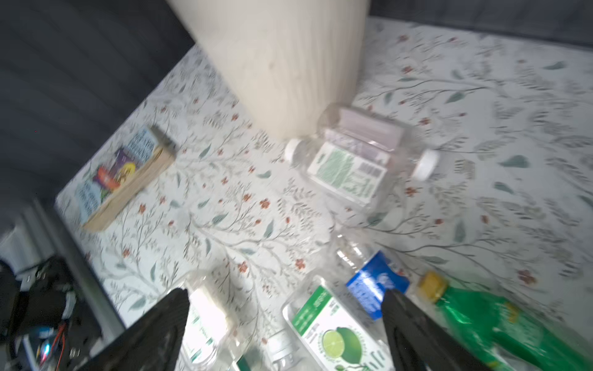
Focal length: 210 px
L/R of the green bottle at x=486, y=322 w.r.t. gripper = right
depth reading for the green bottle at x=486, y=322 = 20.1 cm
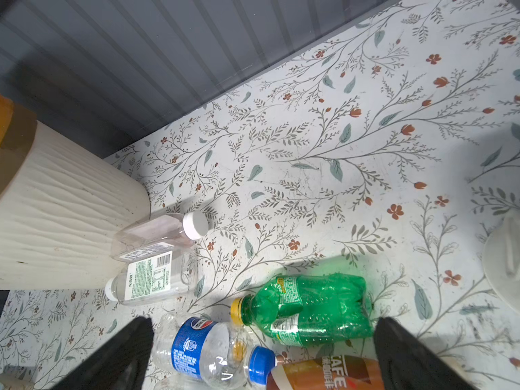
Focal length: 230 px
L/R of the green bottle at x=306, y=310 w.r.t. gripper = right
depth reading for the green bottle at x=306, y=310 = 23.3 cm
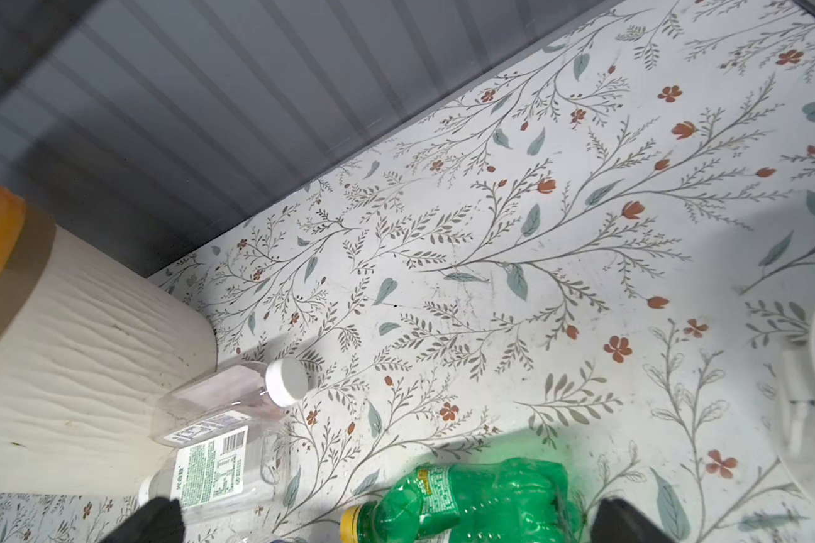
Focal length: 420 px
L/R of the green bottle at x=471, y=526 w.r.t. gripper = right
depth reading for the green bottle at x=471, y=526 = 24.5 cm
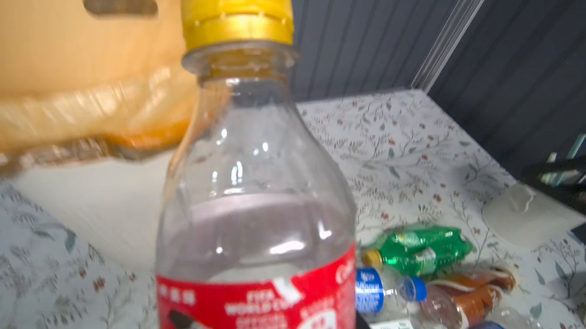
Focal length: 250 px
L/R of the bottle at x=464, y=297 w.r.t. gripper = right
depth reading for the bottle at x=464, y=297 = 31.6 cm
